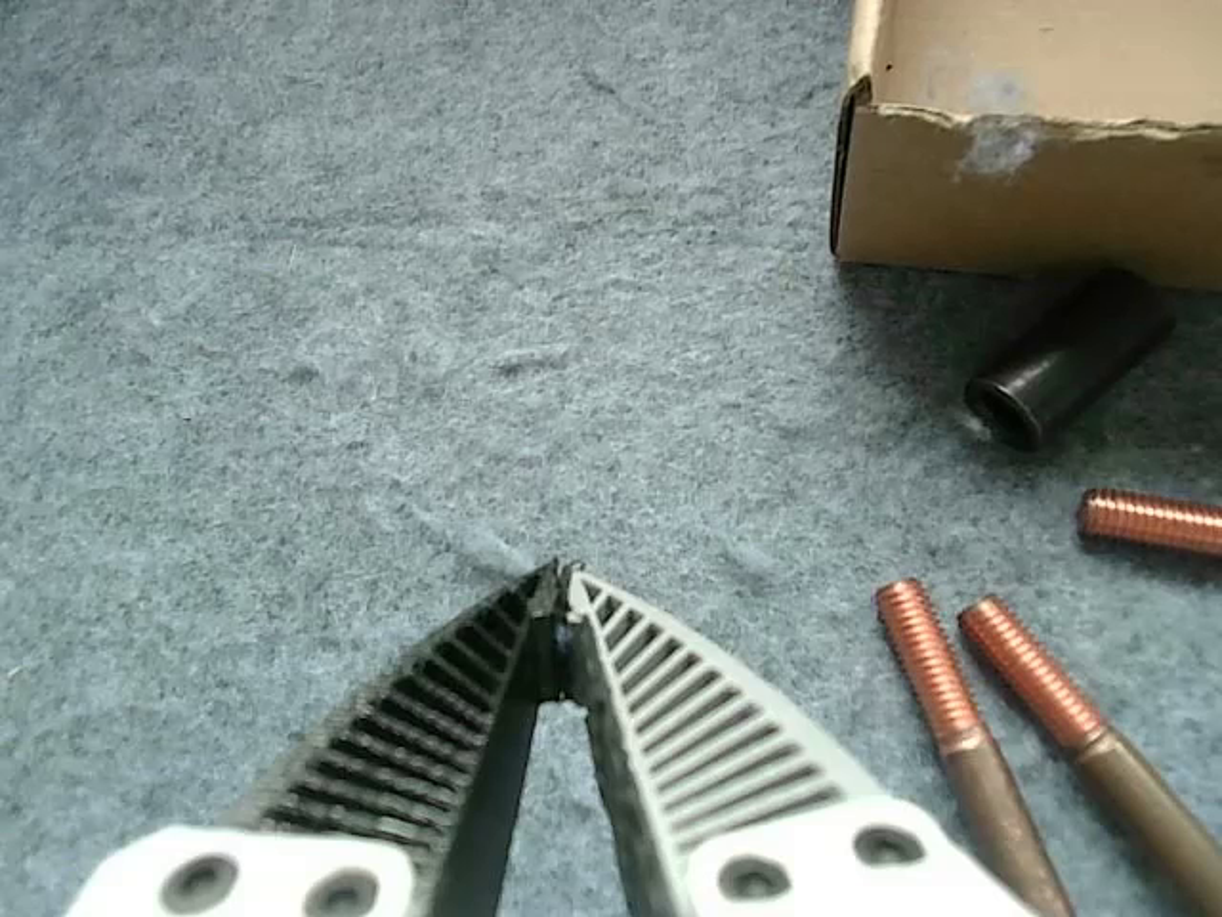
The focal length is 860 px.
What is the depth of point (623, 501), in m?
0.18
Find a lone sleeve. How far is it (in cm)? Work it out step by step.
Pixel: (1070, 358)
Edges: (1038, 319), (1101, 392)
Apparent span = √((1101 - 1038)² + (392 - 319)²) = 96 px
Physical span ≈ 1.7 cm
Distance from the camera = focal length × physical span / apparent span = 860 × 1.7 / 96 = 15.2 cm
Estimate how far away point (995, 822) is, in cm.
13.9
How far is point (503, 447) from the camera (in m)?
0.19
